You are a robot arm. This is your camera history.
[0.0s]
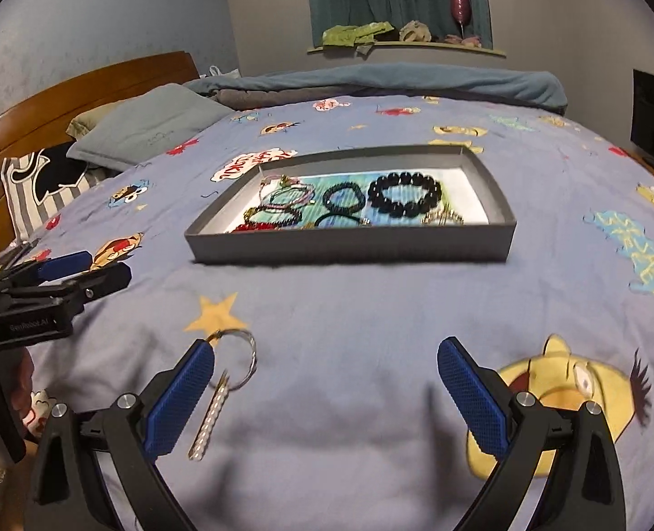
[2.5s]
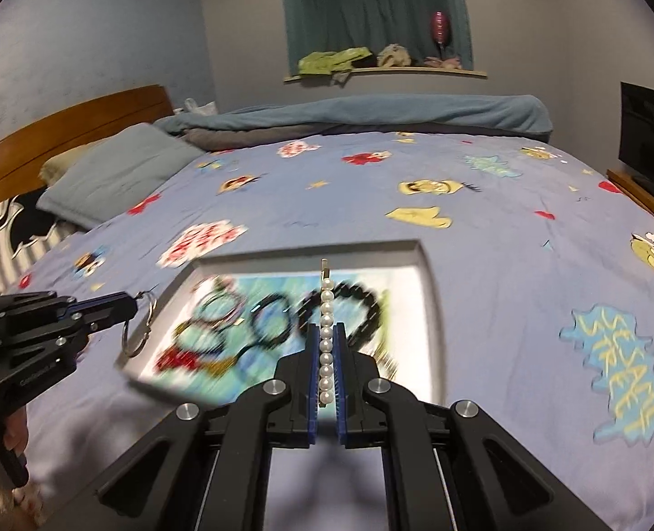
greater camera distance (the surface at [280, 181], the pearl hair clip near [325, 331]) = the surface at [280, 181]
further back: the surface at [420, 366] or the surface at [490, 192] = the surface at [490, 192]
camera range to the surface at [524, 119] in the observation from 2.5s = 0.781 m
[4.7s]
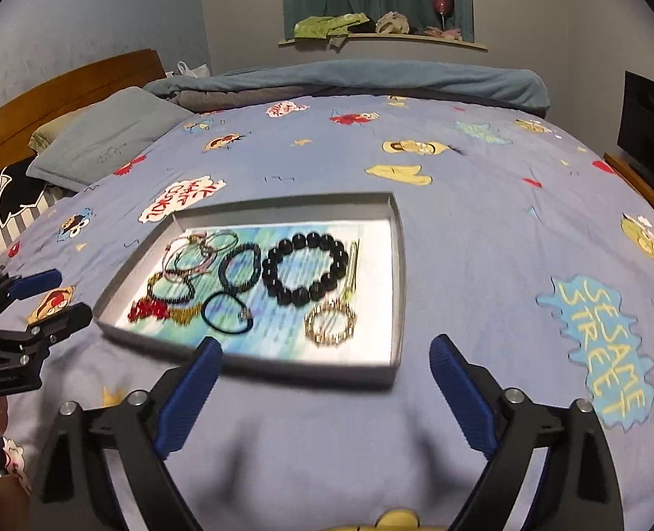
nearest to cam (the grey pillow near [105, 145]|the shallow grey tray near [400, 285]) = the shallow grey tray
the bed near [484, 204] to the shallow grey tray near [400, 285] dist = 0.208 m
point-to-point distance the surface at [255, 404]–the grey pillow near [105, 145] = 0.987 m
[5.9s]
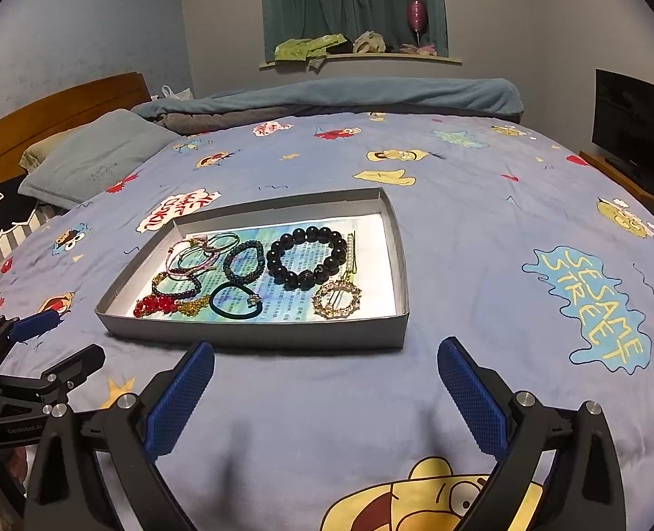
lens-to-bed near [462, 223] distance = 0.294 m
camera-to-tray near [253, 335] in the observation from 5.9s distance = 0.182 m
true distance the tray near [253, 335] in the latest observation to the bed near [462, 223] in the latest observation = 0.255 m
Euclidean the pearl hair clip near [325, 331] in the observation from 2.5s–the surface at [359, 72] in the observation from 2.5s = 2.256 m
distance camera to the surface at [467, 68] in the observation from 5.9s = 1.588 m
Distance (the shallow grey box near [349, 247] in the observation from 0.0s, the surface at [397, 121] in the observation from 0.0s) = 0.533 m
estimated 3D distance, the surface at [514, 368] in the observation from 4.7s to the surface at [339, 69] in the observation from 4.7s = 1.142 m
